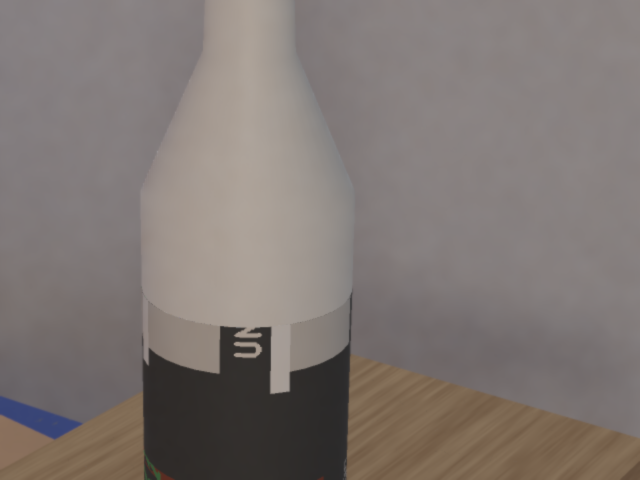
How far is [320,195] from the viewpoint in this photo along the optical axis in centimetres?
59.2

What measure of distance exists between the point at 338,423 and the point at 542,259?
68.2 cm

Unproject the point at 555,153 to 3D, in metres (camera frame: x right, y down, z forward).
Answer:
(0.170, -0.063, 1.260)

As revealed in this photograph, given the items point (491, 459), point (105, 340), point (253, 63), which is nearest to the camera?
point (253, 63)

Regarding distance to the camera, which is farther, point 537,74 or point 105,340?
point 105,340

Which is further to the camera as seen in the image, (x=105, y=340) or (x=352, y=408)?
(x=105, y=340)

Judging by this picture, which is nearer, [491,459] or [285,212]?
[285,212]

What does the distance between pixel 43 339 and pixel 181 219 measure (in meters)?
1.039

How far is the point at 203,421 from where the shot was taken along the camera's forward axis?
60.9cm

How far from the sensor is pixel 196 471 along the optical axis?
24.31 inches

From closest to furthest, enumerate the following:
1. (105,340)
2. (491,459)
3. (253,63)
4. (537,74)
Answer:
(253,63), (491,459), (537,74), (105,340)

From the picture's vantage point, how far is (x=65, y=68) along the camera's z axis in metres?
1.490

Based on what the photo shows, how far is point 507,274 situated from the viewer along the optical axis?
1.312 m

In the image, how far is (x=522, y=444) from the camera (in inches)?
33.21

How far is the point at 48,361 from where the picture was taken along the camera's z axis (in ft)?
5.267

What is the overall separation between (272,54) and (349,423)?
31.6 centimetres

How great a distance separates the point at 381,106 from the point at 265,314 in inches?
29.51

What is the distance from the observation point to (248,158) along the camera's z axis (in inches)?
22.93

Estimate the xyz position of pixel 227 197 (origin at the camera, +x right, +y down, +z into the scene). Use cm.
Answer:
(-3.1, -1.4, 58.2)

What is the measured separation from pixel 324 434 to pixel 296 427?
0.015m

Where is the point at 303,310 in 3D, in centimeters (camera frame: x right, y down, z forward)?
(-0.6, 2.4, 59.8)

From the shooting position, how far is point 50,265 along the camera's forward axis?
1.568 meters

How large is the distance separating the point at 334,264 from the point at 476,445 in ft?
0.869
